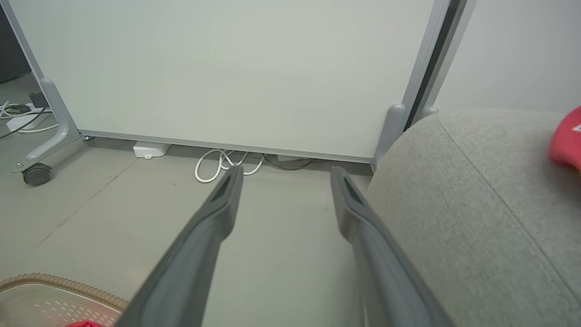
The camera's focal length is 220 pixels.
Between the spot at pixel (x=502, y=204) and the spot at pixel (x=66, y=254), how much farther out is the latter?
approx. 30.0 centimeters
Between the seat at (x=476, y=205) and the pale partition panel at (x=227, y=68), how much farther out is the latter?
approx. 37.3 centimeters
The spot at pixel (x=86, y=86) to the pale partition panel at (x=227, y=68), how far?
approx. 42.2 centimeters
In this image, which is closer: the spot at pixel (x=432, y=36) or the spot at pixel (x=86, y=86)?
the spot at pixel (x=432, y=36)
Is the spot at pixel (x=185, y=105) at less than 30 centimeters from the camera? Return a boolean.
false
